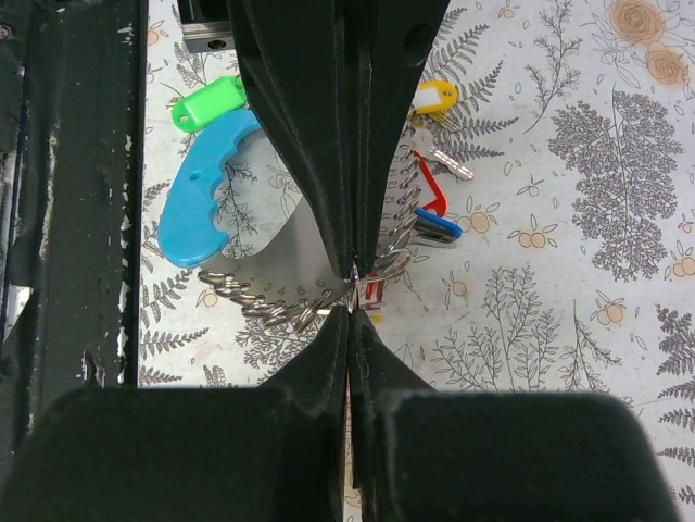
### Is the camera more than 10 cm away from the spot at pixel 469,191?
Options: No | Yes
Yes

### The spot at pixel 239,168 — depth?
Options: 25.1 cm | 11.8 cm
25.1 cm

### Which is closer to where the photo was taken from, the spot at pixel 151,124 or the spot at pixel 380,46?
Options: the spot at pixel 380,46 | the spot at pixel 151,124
the spot at pixel 380,46

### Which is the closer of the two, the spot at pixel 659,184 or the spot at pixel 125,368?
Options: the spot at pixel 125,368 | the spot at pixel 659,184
the spot at pixel 125,368

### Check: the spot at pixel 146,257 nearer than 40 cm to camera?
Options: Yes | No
Yes

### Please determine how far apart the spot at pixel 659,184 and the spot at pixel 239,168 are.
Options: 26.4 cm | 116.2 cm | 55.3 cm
26.4 cm

